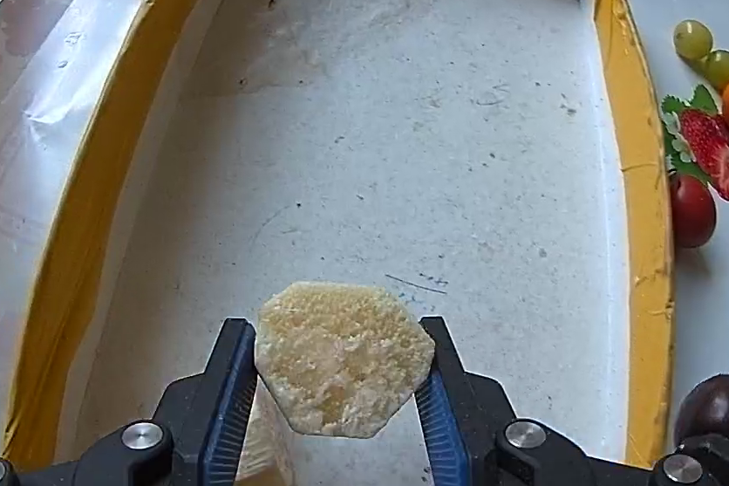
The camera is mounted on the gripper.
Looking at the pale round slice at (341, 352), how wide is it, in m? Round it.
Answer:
0.03 metres.
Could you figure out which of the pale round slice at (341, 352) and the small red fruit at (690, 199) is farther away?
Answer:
The small red fruit.
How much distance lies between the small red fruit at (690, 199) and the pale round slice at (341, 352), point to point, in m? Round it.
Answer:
0.18 metres.
